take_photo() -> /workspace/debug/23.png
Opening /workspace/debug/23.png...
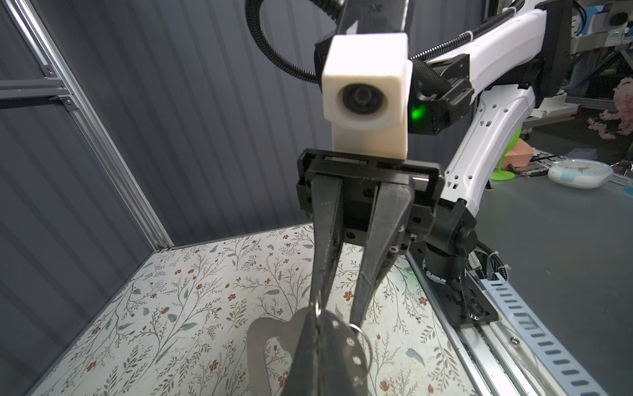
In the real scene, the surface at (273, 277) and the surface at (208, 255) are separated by 23.9cm, point to point.
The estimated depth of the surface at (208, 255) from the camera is 62.2cm.
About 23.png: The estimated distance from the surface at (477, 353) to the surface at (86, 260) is 81.7cm.
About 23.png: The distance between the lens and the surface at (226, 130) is 60.4cm.
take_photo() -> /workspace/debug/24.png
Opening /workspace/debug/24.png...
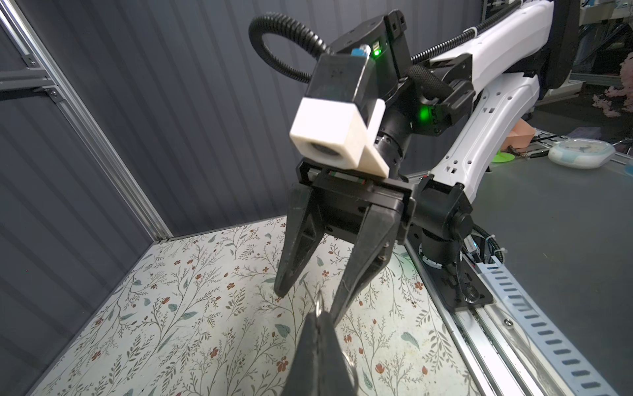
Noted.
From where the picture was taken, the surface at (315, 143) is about 10.7cm away.
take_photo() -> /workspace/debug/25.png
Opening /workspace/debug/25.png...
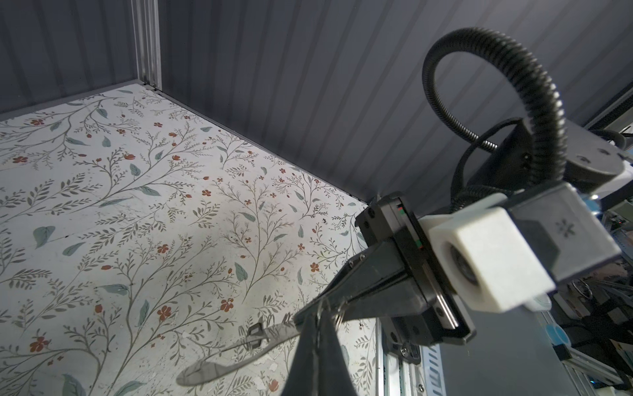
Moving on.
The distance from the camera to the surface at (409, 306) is 13.7cm.
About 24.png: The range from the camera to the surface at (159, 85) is 54.8cm.
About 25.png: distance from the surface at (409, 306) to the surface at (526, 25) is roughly 56.8cm
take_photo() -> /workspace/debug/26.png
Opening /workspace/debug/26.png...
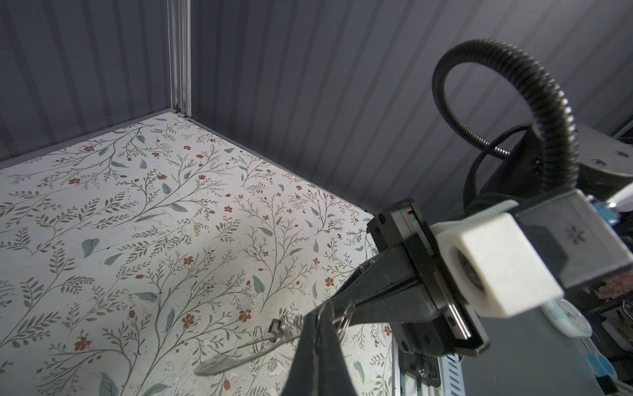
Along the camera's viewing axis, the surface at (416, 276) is 14.6cm out.
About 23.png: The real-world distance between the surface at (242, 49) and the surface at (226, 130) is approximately 18.8cm.
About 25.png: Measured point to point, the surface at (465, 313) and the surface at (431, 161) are 52.1cm apart.
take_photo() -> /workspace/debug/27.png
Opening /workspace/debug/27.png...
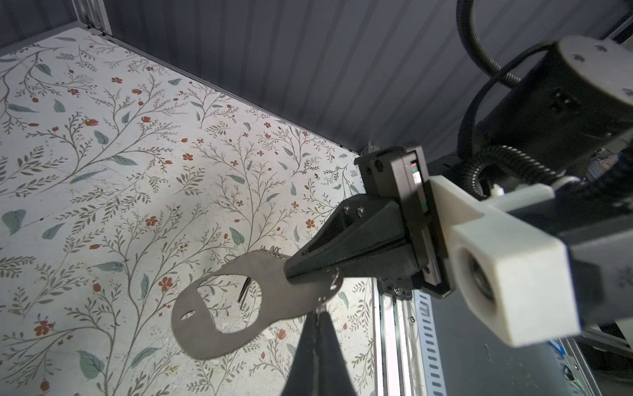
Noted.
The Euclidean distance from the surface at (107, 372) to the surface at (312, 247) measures 26.4cm.
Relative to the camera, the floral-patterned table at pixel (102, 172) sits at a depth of 33.2cm.
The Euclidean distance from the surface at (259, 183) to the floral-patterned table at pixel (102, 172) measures 23.4cm.
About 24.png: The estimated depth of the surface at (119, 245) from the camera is 62.5cm.
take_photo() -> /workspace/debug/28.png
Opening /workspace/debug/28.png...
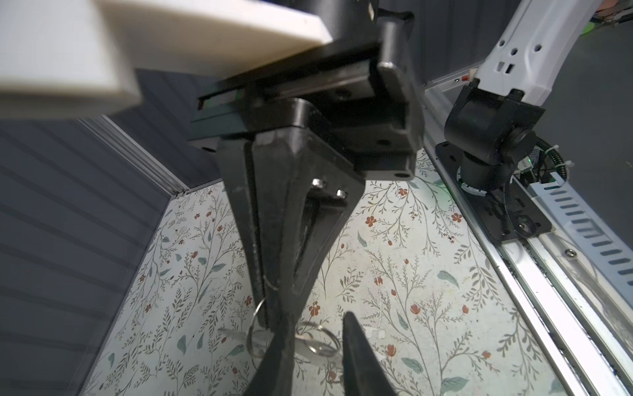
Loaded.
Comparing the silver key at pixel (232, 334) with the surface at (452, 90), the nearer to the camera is the silver key at pixel (232, 334).
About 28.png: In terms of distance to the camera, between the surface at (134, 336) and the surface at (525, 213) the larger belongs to the surface at (134, 336).
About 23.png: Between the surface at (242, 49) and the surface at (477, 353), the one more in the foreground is the surface at (477, 353).
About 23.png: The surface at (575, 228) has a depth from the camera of 44.8cm.
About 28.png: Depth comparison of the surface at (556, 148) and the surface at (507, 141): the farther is the surface at (556, 148).
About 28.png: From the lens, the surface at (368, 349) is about 7.3cm away.
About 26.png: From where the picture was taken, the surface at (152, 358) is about 26.9cm away.
